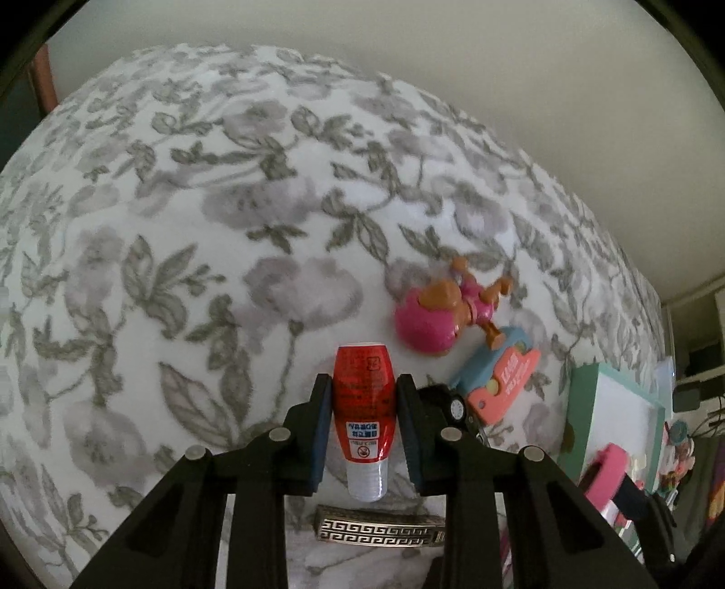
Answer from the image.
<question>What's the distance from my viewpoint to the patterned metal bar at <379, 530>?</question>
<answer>About 10.9 cm.</answer>
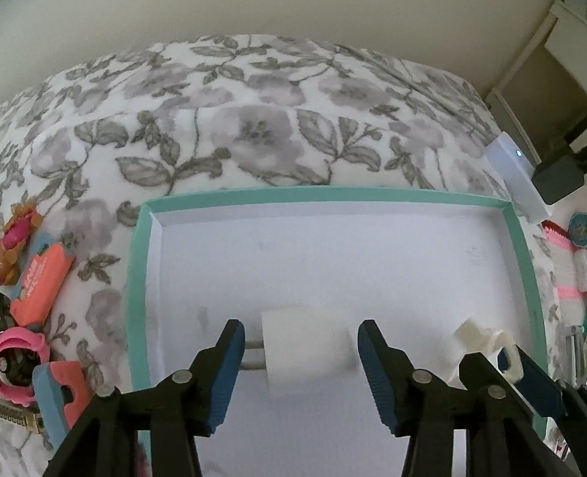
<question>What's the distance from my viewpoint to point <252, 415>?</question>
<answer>About 12.5 cm.</answer>
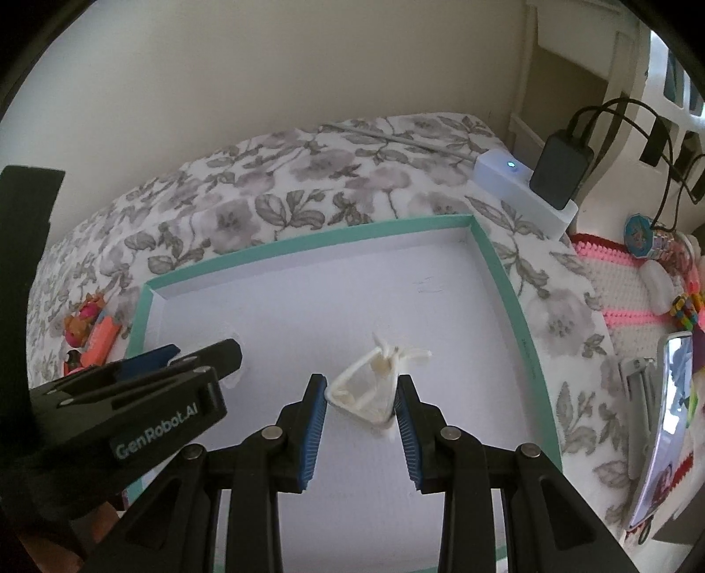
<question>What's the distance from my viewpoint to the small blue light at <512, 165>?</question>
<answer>About 21.4 cm.</answer>
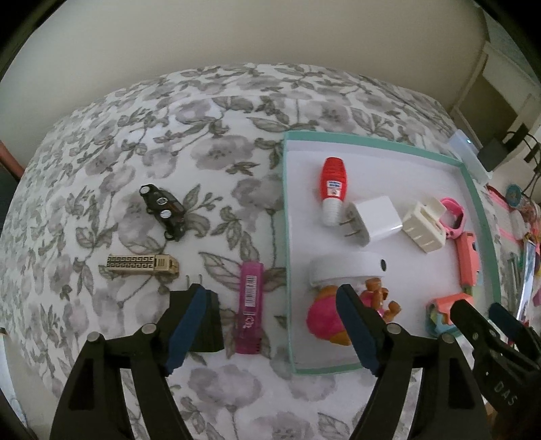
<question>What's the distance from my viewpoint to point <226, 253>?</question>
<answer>About 19.0 cm.</answer>
